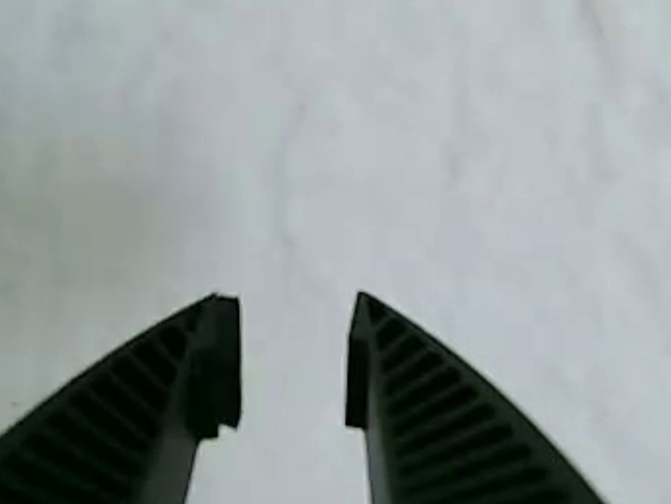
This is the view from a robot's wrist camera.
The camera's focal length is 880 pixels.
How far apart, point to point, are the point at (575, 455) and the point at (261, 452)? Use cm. 6.3
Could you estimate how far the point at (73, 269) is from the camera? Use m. 0.188
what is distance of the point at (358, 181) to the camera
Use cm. 18.6
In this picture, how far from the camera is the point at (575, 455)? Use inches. 7.3
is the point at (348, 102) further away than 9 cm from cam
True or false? true
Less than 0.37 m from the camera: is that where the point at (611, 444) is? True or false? true
